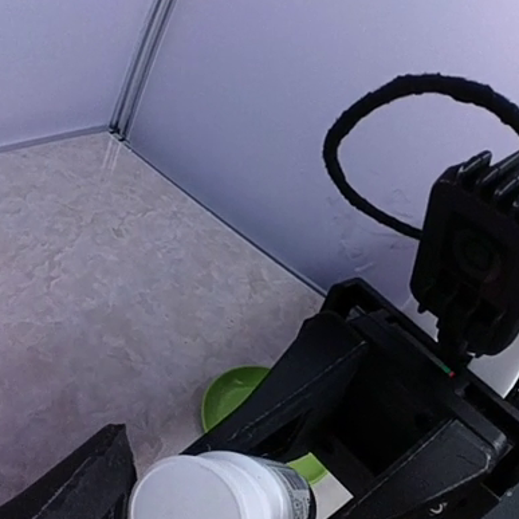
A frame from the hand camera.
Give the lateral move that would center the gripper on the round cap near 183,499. Lining my fingers up with the round cap near 183,499 takes a sideways move of 1.2 in to the left.
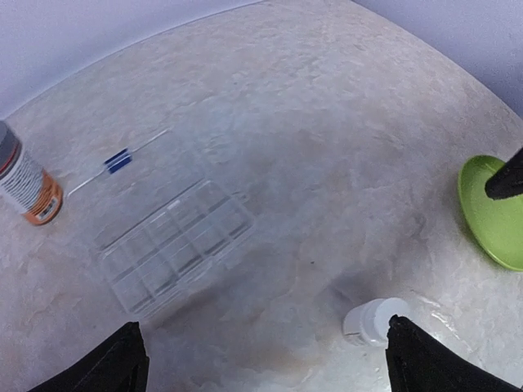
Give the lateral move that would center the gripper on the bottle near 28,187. Lining my fingers up with the bottle near 28,187 takes a sideways move of 8.3 in to the left.
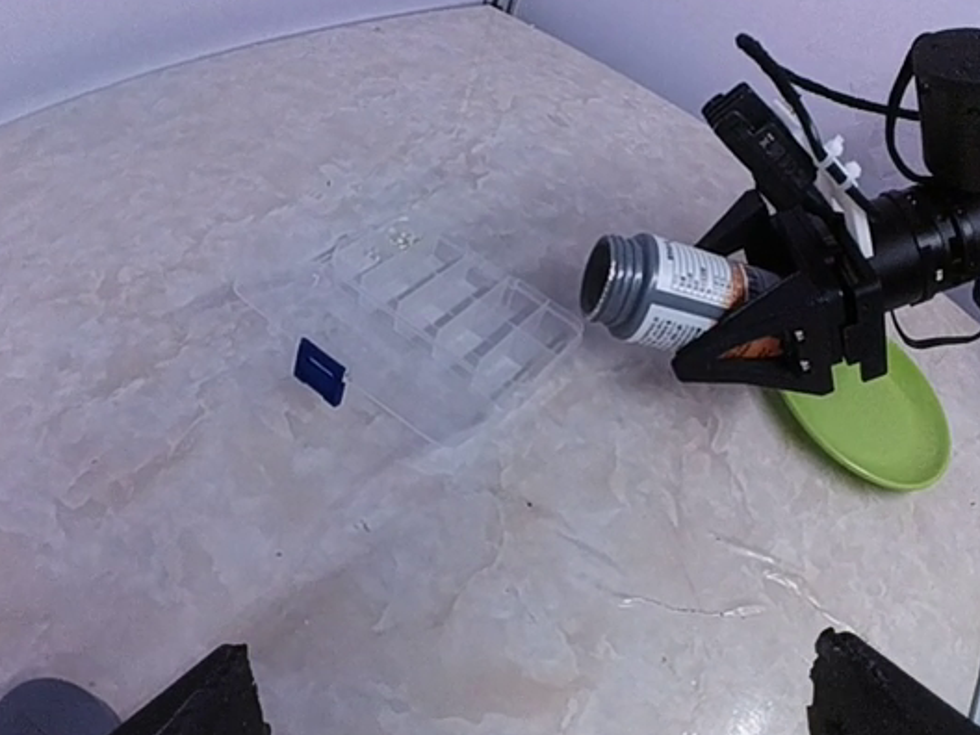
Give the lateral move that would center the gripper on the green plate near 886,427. Lining my fingers up with the green plate near 886,427 takes a sideways move of 9.2 in to the right.
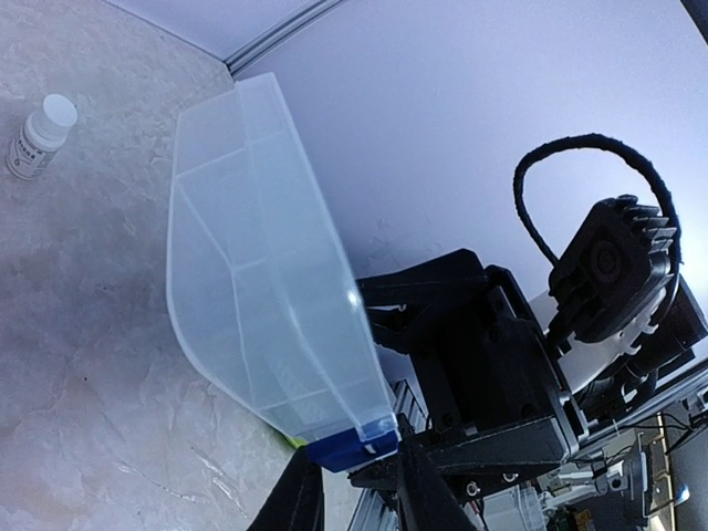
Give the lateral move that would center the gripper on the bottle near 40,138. Lining my fingers up with the bottle near 40,138 takes a sideways move of 7.9 in to the left.
